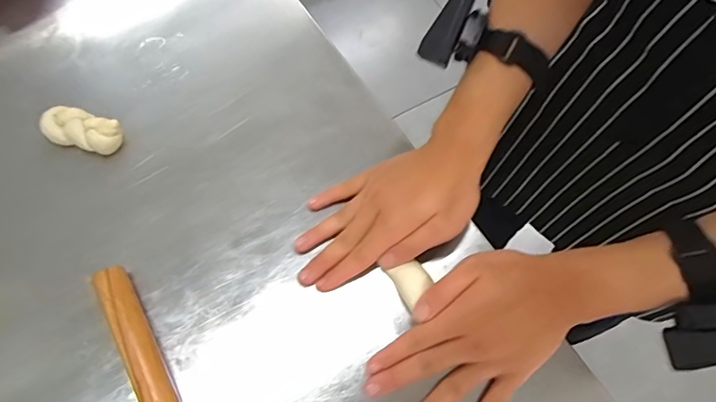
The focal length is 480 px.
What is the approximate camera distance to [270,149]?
0.48m

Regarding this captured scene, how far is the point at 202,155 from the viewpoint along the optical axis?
476 mm

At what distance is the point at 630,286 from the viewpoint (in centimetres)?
35.5

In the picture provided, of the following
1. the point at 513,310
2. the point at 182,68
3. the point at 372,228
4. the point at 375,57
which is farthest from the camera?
the point at 375,57

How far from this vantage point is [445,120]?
431mm

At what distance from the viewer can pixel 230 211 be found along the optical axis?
0.45 m

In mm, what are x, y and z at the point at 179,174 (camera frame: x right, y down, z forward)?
(-172, -26, 464)

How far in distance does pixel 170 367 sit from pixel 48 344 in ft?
0.35

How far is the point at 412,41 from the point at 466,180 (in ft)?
4.03

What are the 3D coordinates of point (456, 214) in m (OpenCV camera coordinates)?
(0.083, 0.011, 0.404)

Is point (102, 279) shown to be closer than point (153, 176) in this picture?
Yes

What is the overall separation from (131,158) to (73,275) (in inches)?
4.63

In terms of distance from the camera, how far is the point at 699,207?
1.783 feet

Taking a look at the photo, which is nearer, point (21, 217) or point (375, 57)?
point (21, 217)

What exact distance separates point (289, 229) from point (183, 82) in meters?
0.20

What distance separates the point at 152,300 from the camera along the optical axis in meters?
0.41

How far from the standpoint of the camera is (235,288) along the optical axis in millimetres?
422

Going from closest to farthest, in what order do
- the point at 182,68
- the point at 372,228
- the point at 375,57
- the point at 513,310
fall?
the point at 513,310, the point at 372,228, the point at 182,68, the point at 375,57

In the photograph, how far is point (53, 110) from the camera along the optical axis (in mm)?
453

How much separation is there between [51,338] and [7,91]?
24.1cm

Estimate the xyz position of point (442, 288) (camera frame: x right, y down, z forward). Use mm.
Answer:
(70, 72, 398)

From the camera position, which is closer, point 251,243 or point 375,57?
point 251,243

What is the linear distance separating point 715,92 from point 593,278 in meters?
0.23
